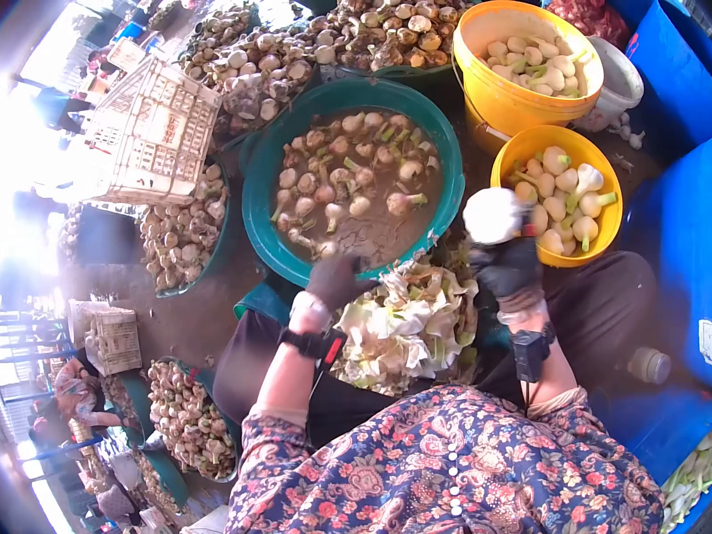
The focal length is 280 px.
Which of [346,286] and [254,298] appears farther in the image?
[254,298]

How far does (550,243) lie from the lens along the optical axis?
0.416 m

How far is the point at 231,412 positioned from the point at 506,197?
1.756 feet

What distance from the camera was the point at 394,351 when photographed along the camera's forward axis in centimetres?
48.7

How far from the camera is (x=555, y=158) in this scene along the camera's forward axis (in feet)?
1.300

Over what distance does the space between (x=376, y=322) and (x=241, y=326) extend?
283 millimetres

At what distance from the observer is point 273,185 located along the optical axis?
72.7cm

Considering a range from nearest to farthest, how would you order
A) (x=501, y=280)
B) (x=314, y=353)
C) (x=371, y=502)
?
(x=371, y=502) < (x=501, y=280) < (x=314, y=353)

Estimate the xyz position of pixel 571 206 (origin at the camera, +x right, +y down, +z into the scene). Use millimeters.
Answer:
(425, -126, 412)

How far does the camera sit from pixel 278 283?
700 mm

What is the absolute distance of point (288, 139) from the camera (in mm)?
711

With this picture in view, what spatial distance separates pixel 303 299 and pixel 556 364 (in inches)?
14.10

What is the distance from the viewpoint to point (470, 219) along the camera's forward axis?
0.286m

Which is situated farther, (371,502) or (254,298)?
(254,298)

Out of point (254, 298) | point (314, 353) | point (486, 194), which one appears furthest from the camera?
point (254, 298)

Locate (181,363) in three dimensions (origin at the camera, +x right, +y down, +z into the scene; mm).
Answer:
(-609, 325, 767)

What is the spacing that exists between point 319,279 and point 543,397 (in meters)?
0.363

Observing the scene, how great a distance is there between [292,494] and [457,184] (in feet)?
1.912

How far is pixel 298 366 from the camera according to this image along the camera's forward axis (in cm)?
35.2

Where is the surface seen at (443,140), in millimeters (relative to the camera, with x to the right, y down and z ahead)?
(195, -291, 561)

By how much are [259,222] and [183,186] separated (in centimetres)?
24.5

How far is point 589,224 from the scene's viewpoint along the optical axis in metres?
0.379

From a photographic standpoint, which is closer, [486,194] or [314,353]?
[486,194]
